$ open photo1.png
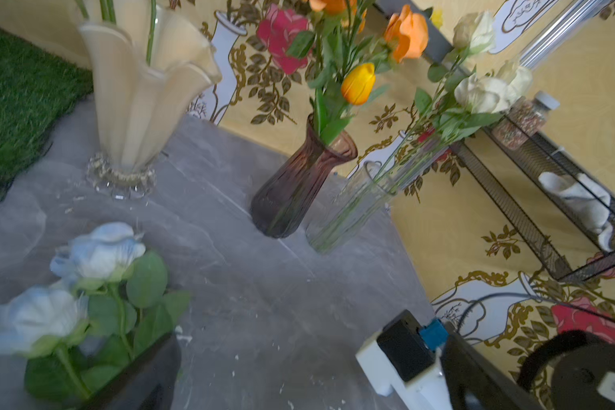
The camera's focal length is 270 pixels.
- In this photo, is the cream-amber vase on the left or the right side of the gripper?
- left
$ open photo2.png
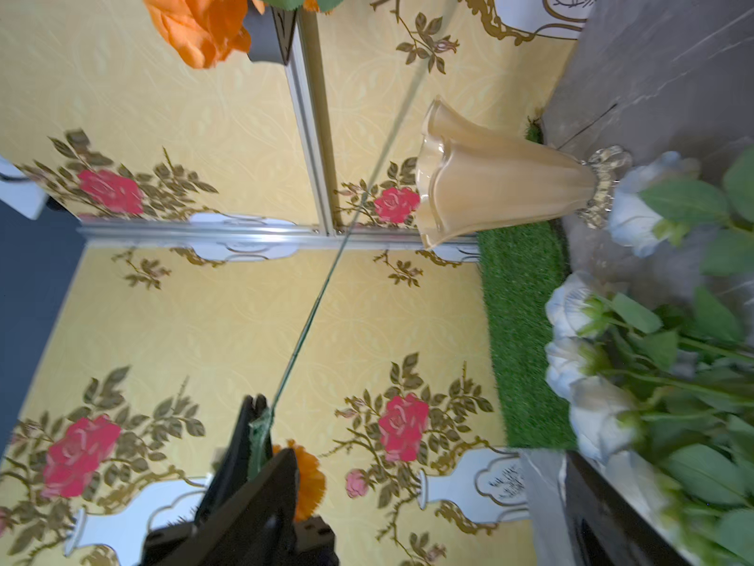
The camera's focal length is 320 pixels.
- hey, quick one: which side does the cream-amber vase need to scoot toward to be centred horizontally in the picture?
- left
